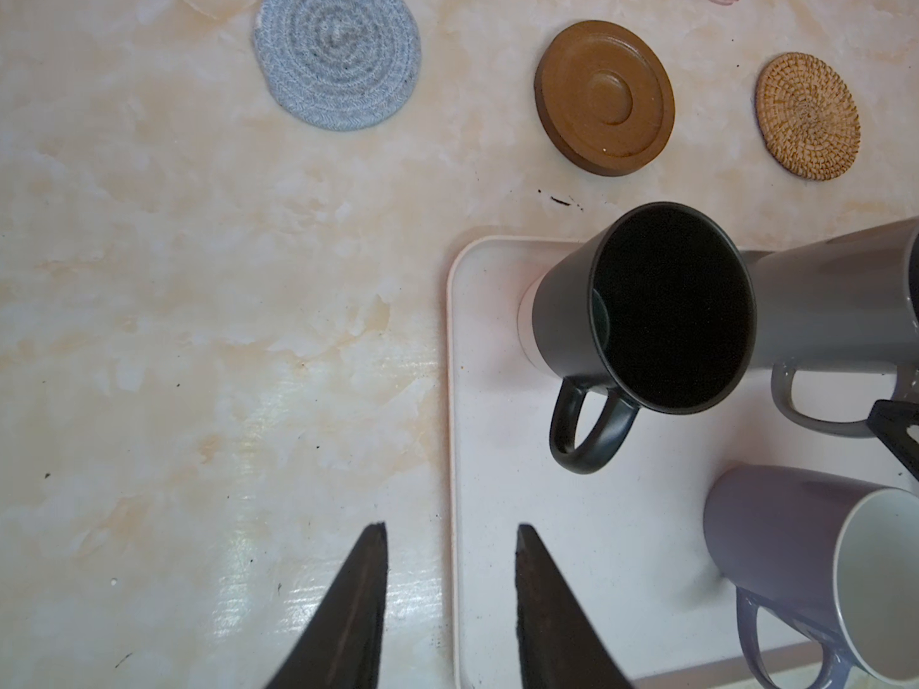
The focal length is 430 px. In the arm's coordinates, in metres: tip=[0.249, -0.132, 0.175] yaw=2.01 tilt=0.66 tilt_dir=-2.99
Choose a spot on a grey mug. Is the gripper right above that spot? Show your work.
Grey mug: pixel (891, 297)
Spot straight below the gripper: (385, 439)
Error right in the picture ≈ 0.231 m
Error up in the picture ≈ 0.069 m
Picture right, in the arm's axes = (cos(yaw), sin(yaw)) = (cos(2.01), sin(2.01)) = (-0.425, 0.905)
Picture up, in the arm's axes = (-sin(yaw), cos(yaw)) = (-0.905, -0.425)
Move = error right × picture right + error up × picture up = 0.231 × (-0.425, 0.905) + 0.069 × (-0.905, -0.425) = (-0.161, 0.180) m
Target = tip + move = (0.249, -0.132) + (-0.161, 0.180) = (0.088, 0.048) m
Length of the move = √((-0.161)² + 0.180²) = 0.241 m
Lined up (within 0.02 m)? 0.241 ≥ 0.02, so no
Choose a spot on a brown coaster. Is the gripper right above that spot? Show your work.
Brown coaster: pixel (604, 94)
Spot straight below the gripper: (385, 439)
Error right in the picture ≈ 0.155 m
Error up in the picture ≈ 0.227 m
Picture right, in the arm's axes = (cos(yaw), sin(yaw)) = (cos(2.01), sin(2.01)) = (-0.425, 0.905)
Picture up, in the arm's axes = (-sin(yaw), cos(yaw)) = (-0.905, -0.425)
Move = error right × picture right + error up × picture up = 0.155 × (-0.425, 0.905) + 0.227 × (-0.905, -0.425) = (-0.271, 0.044) m
Target = tip + move = (0.249, -0.132) + (-0.271, 0.044) = (-0.022, -0.088) m
Length of the move = √((-0.271)² + 0.044²) = 0.275 m
Lined up (within 0.02 m)? 0.275 ≥ 0.02, so no
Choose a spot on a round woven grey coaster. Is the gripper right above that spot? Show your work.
Round woven grey coaster: pixel (338, 42)
Spot straight below the gripper: (385, 439)
Error right in the picture ≈ -0.035 m
Error up in the picture ≈ 0.233 m
Picture right, in the arm's axes = (cos(yaw), sin(yaw)) = (cos(2.01), sin(2.01)) = (-0.425, 0.905)
Picture up, in the arm's axes = (-sin(yaw), cos(yaw)) = (-0.905, -0.425)
Move = error right × picture right + error up × picture up = -0.035 × (-0.425, 0.905) + 0.233 × (-0.905, -0.425) = (-0.196, -0.131) m
Target = tip + move = (0.249, -0.132) + (-0.196, -0.131) = (0.053, -0.263) m
Length of the move = √((-0.196)² + (-0.131)²) = 0.236 m
Lined up (within 0.02 m)? 0.236 ≥ 0.02, so no
